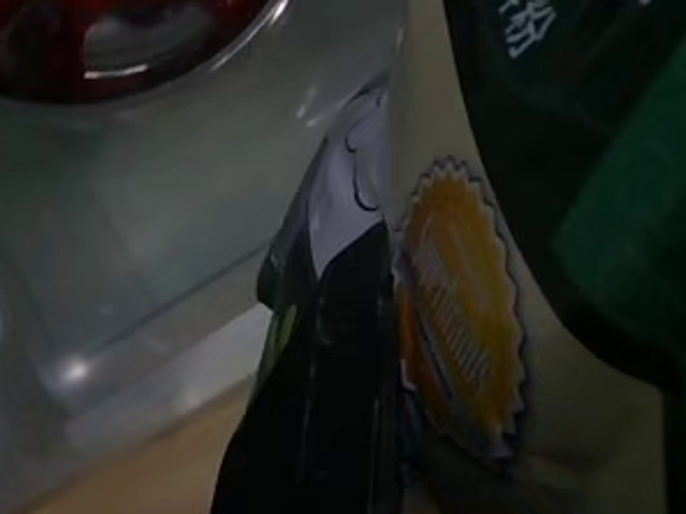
point (369, 487) depth	3 in
point (151, 304) depth	14 in
point (550, 438) depth	3 in
point (592, 450) depth	3 in
